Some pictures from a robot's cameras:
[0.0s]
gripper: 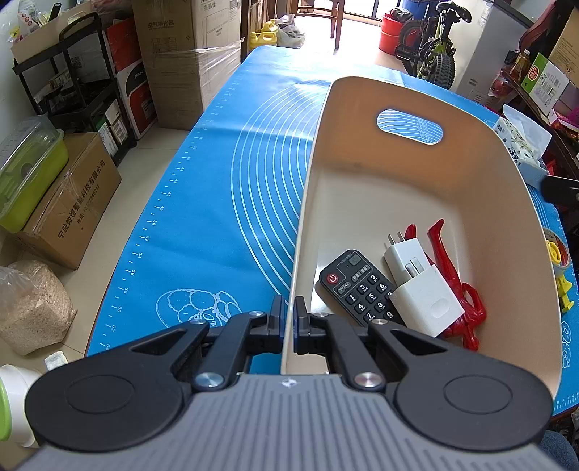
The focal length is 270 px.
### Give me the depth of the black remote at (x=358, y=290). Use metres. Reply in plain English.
Along the camera's viewing axis, the black remote at (x=358, y=290) is 0.218m out.

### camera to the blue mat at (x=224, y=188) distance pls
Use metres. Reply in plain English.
The z-distance from the camera to the blue mat at (x=224, y=188) is 0.290m.

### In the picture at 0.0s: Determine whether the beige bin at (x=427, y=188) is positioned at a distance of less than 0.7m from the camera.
Yes.

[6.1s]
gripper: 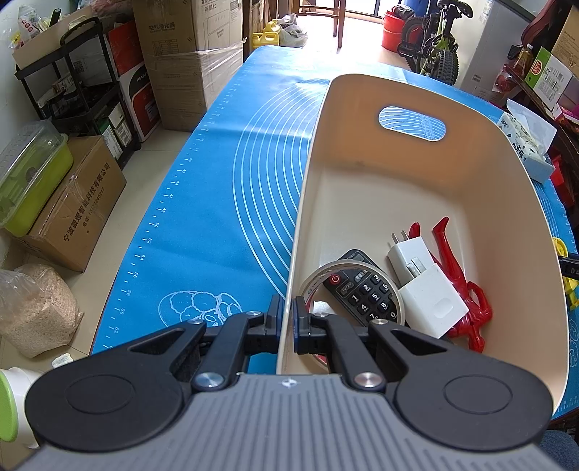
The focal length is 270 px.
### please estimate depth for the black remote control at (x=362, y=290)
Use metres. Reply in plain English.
The camera is separated from the black remote control at (x=362, y=290) by 0.214m.

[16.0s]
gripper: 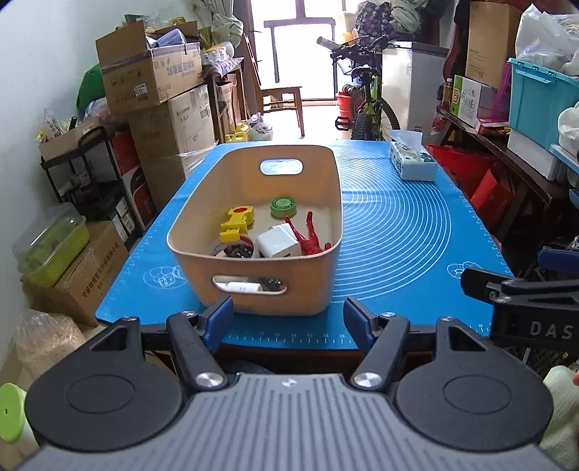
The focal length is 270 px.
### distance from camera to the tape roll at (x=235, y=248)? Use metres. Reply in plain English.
The tape roll at (x=235, y=248) has a depth from the camera of 0.412m.

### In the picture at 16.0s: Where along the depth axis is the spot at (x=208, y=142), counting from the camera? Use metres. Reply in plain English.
From where the picture was taken, the spot at (x=208, y=142) is about 1.324m away.

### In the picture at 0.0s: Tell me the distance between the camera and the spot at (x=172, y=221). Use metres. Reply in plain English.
The range from the camera to the spot at (x=172, y=221) is 0.264m.

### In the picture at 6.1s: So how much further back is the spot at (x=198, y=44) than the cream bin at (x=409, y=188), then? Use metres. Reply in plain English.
Depth-wise, the spot at (x=198, y=44) exceeds the cream bin at (x=409, y=188) by 0.363m.

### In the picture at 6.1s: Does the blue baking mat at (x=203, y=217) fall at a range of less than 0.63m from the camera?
Yes.

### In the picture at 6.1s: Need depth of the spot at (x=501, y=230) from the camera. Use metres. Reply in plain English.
From the lens, the spot at (x=501, y=230) is about 0.208m away.

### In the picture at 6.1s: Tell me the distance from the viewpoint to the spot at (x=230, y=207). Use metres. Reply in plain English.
Seen from the camera, the spot at (x=230, y=207) lies at a depth of 0.278m.

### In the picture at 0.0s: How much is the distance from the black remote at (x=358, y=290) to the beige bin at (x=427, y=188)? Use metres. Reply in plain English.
The estimated distance from the beige bin at (x=427, y=188) to the black remote at (x=358, y=290) is 0.181m.

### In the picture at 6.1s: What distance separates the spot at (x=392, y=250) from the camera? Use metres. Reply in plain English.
The z-distance from the camera to the spot at (x=392, y=250) is 0.244m.

